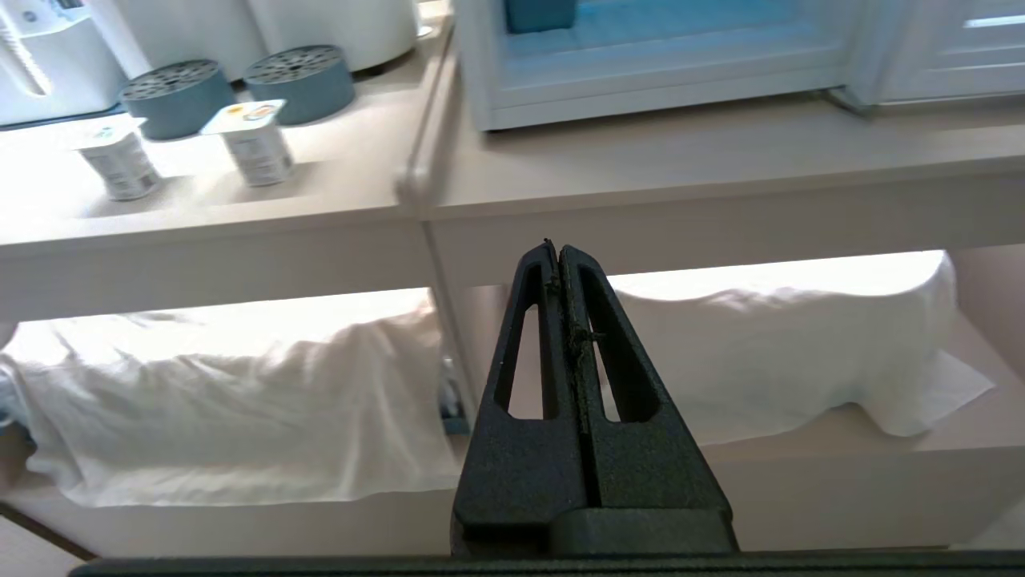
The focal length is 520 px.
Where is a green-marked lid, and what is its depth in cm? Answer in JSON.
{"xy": [117, 159], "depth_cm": 49.1}
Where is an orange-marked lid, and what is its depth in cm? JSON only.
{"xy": [252, 114], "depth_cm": 48.4}
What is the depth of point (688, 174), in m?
0.445
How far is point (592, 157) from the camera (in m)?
0.478
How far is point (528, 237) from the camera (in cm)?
47.3
